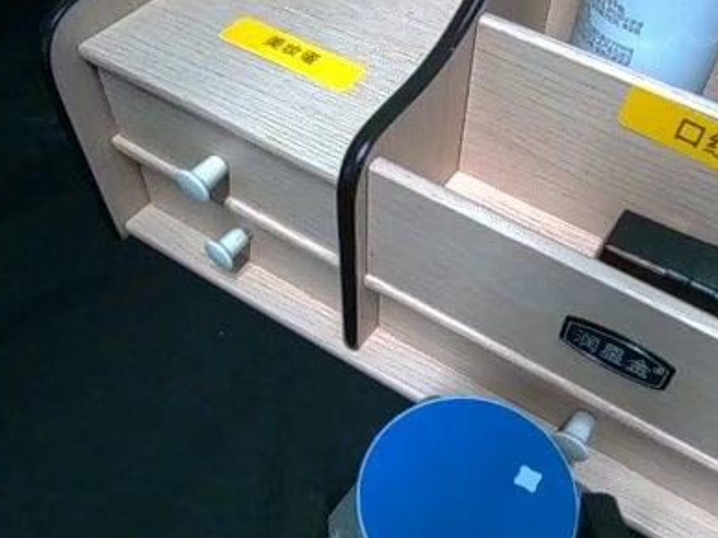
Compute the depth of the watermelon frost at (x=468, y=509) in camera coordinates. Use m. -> It's about 0.170 meters away.
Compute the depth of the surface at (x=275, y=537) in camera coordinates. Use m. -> It's about 0.219 meters away.
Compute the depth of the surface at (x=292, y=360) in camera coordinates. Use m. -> It's about 0.258 meters away.
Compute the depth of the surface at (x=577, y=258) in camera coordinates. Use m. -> It's about 0.173 meters away.
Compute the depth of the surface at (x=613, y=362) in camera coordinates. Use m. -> It's about 0.184 meters away.
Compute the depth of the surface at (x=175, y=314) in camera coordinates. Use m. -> It's about 0.271 meters away.
